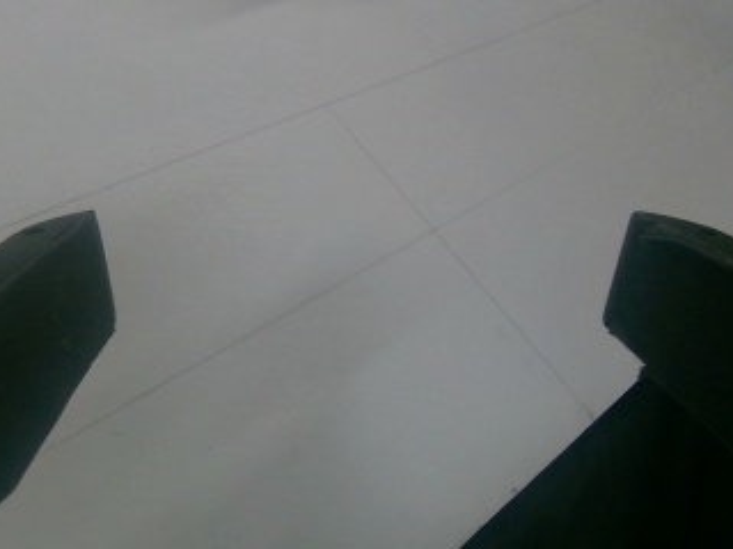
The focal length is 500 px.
I wonder if the spot at pixel (227, 58) is further away from the camera than the spot at pixel (644, 328). (yes/no) yes
Let me know the depth of the spot at pixel (232, 133). No need to be exact. Tell me briefly. Around 0.24 m.
Using depth, how far is the spot at pixel (727, 504) from the spot at pixel (232, 133)? No need to be exact. Tell me briefly. Around 0.27 m, point to point.
Depth of the spot at pixel (392, 170) from the viewer? No need to be exact. Tell me briefly. 0.26 m from the camera.
